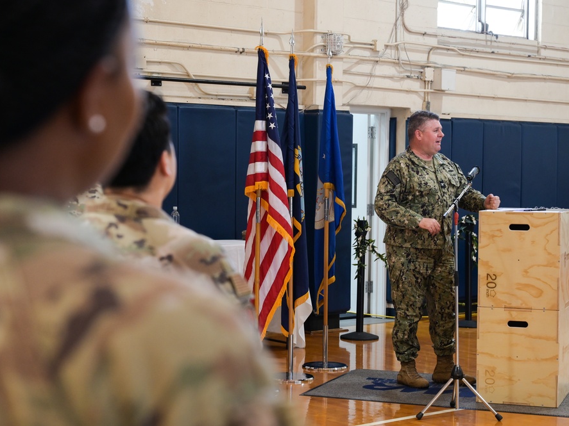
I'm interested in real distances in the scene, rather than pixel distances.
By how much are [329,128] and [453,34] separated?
3.23m

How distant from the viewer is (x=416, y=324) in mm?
5730

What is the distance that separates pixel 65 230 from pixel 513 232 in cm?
493

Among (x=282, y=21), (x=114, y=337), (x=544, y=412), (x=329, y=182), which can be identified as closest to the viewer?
(x=114, y=337)

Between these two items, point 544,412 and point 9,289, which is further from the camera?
point 544,412

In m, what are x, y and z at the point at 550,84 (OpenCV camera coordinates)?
(3.21, -1.56, 10.05)

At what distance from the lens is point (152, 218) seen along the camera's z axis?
1631 millimetres

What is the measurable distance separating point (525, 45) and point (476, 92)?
3.24 feet

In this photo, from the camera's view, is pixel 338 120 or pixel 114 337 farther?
pixel 338 120

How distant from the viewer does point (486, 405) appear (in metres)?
4.94

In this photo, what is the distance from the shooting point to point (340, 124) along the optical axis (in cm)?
825

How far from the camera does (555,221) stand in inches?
201

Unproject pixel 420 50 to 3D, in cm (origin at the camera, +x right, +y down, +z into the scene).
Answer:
(148, -178, 905)

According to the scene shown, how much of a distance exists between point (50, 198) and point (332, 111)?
21.0 feet

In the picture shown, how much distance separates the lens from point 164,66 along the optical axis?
741 cm

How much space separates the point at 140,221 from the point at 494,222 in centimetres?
399

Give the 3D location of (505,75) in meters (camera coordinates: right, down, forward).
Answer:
(2.57, -1.60, 9.69)

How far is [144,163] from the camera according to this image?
1.70 meters

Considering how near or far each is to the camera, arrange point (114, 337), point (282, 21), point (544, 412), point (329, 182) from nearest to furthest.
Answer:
1. point (114, 337)
2. point (544, 412)
3. point (329, 182)
4. point (282, 21)

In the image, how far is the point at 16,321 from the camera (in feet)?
1.66

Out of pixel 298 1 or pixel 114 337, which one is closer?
pixel 114 337

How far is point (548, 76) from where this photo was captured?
32.7 feet

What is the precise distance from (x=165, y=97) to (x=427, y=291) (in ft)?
10.3
